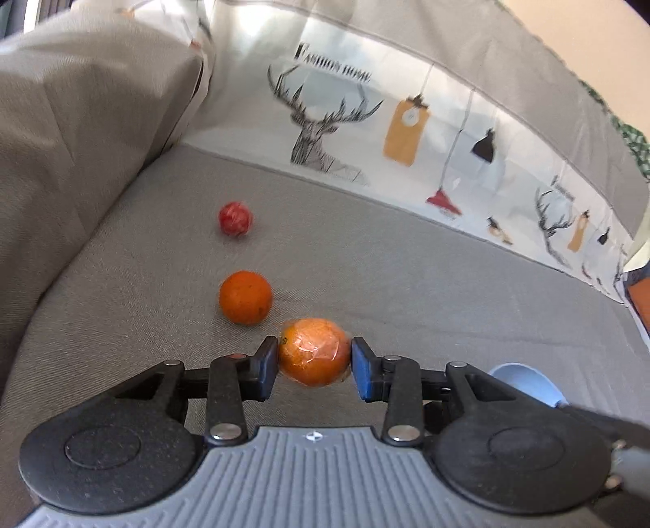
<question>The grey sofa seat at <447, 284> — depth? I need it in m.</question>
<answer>0.345 m, roughly.</answer>
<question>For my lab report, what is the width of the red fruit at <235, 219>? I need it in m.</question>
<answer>roughly 0.033 m</answer>
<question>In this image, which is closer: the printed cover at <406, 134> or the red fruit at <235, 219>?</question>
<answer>The red fruit is closest.</answer>
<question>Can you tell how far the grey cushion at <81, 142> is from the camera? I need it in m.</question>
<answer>The depth is 0.137 m.</answer>
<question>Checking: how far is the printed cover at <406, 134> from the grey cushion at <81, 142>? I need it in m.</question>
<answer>It's about 0.474 m.</answer>
